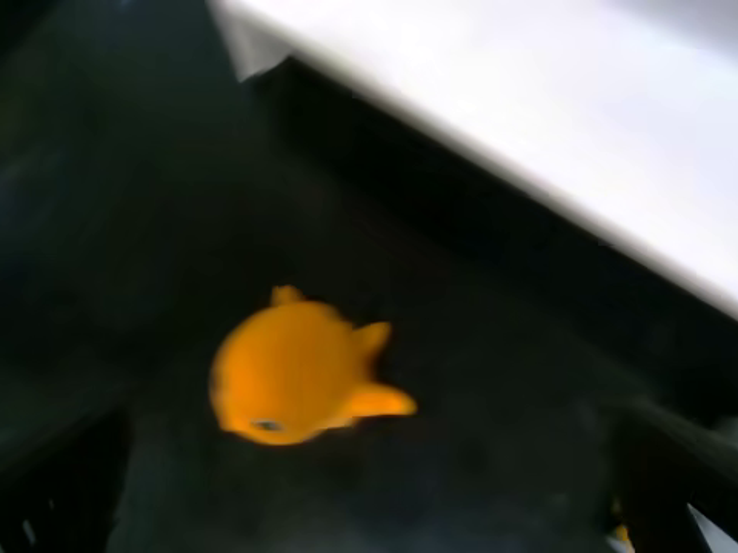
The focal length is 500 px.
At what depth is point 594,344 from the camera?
13.39 inches

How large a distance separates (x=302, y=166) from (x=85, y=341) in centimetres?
21.2

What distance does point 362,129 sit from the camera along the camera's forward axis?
1.350 feet

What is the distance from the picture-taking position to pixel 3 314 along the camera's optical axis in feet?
1.20

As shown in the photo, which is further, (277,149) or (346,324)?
(277,149)

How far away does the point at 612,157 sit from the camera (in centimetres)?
28.0

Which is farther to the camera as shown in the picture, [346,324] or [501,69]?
[346,324]

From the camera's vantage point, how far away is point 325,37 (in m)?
0.33

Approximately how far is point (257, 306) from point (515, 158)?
0.20 metres

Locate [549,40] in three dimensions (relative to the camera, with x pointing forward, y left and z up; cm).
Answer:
(31.0, -11.0, 14.5)

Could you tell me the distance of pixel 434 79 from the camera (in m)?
0.31

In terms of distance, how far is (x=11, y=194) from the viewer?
40.5cm

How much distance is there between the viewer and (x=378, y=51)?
12.50 inches

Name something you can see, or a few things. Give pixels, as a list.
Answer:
- orange fish-shaped toy [299,374]

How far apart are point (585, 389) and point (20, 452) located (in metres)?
0.33

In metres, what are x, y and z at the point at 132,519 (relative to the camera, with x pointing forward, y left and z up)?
(0.312, 0.153, -0.158)

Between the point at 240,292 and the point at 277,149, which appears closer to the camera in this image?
the point at 240,292

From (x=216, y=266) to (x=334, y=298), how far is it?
3.75 inches
